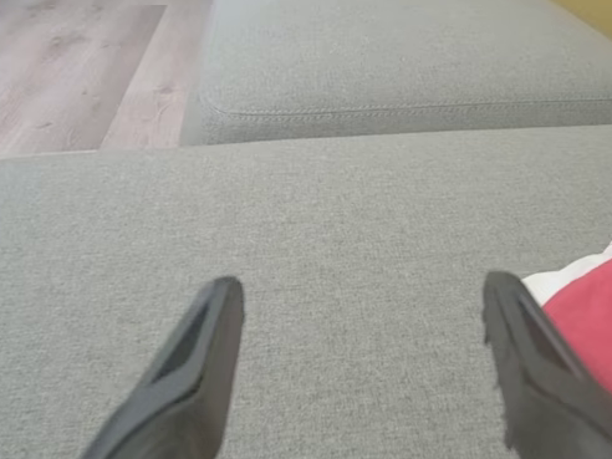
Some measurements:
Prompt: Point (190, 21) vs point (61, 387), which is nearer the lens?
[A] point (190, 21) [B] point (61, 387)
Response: [B] point (61, 387)

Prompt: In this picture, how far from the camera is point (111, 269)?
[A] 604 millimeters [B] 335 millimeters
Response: [B] 335 millimeters

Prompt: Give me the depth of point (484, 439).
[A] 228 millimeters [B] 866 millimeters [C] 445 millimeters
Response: [A] 228 millimeters

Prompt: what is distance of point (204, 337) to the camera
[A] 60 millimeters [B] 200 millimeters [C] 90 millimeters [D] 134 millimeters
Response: [C] 90 millimeters

